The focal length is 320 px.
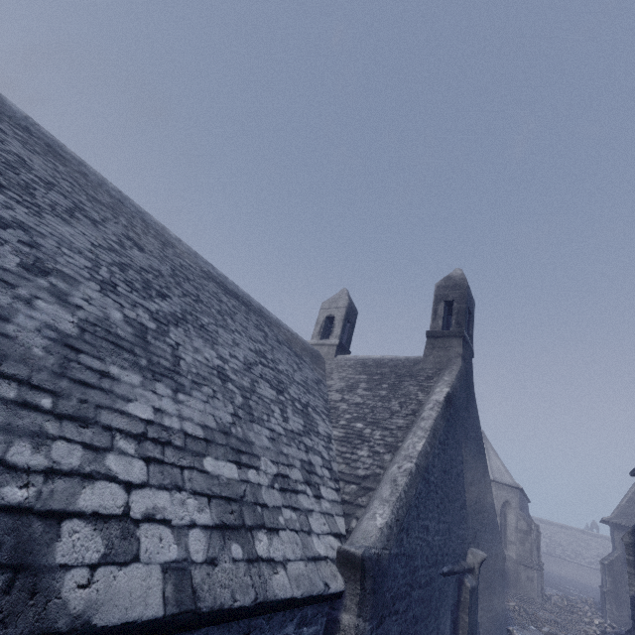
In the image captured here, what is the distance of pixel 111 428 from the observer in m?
2.94

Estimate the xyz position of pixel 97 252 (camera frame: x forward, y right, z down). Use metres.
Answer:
(5.05, -3.49, -1.03)

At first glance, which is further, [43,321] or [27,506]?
[43,321]

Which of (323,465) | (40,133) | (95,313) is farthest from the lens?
(40,133)

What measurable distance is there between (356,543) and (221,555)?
2291mm

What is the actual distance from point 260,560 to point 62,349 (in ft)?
9.47

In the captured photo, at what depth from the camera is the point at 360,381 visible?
1102 centimetres

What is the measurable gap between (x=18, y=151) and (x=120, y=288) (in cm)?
353

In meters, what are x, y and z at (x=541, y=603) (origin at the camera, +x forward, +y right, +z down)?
(22.88, 16.12, 20.62)

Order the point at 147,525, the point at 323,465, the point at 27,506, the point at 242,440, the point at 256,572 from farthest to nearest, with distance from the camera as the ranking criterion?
the point at 323,465
the point at 242,440
the point at 256,572
the point at 147,525
the point at 27,506

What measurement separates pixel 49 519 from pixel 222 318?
18.3ft

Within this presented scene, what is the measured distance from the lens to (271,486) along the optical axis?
14.1 ft

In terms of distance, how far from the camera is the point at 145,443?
3125 mm

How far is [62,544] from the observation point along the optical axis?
2025 mm

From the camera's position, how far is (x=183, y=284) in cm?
714

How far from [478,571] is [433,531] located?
4.69 meters

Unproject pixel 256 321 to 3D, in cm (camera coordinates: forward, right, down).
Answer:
(989, -190, 14)

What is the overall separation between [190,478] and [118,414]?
97cm

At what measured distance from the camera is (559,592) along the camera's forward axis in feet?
112

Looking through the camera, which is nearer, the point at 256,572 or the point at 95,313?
the point at 256,572

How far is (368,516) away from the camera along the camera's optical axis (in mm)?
4902

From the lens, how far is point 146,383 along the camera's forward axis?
375 cm

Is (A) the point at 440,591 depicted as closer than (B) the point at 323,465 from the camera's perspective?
No
